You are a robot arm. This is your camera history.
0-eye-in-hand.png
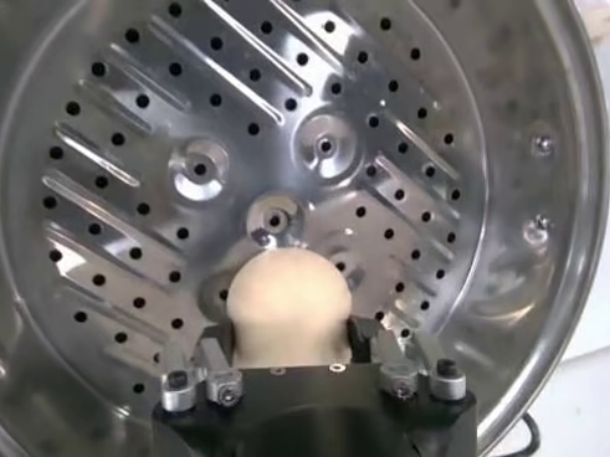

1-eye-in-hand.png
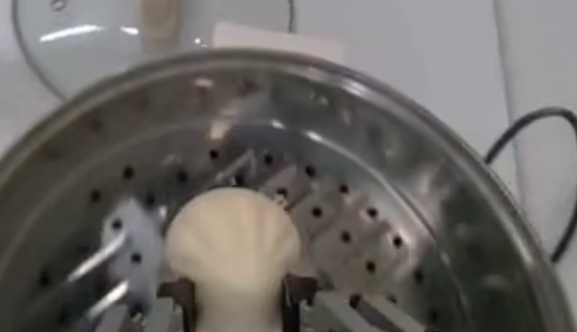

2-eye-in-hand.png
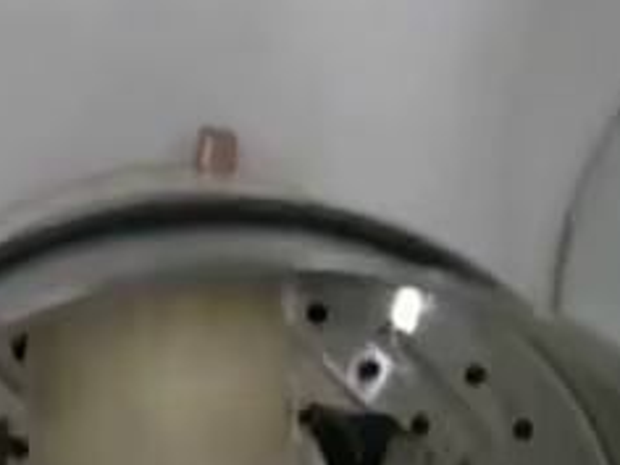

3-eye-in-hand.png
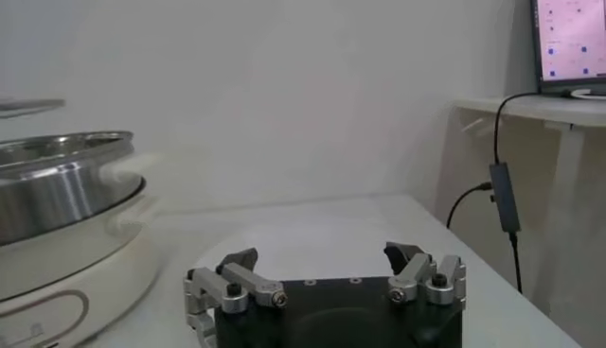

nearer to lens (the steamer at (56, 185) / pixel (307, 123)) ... steamer at (56, 185)
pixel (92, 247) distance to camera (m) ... 0.366
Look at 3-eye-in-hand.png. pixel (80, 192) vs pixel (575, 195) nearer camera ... pixel (80, 192)
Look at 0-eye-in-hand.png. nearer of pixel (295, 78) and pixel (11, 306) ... pixel (11, 306)
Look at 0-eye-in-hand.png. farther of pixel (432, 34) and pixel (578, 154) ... pixel (432, 34)
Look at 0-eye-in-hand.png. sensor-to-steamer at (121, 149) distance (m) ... 0.203
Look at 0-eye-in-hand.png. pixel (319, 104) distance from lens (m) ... 0.232
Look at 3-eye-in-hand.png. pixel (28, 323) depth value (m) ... 0.331
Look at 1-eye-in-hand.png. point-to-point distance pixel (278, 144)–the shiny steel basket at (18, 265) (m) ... 0.160
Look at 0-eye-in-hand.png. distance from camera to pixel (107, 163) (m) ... 0.202
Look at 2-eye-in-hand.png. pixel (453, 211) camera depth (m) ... 0.447
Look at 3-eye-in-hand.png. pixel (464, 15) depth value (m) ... 0.673
